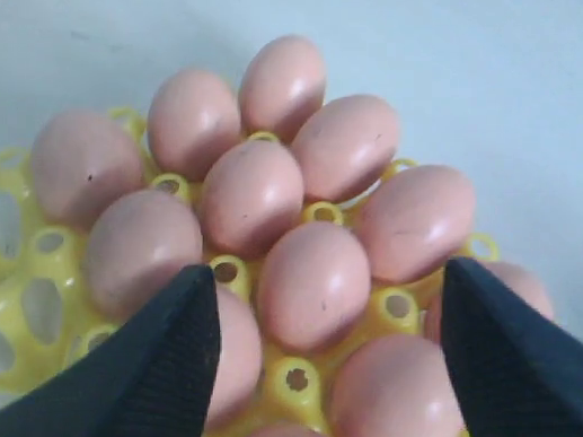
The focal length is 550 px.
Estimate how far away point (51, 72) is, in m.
0.332
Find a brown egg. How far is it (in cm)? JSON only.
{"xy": [87, 164], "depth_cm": 21.5}
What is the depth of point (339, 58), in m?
0.376
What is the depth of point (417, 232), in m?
0.213
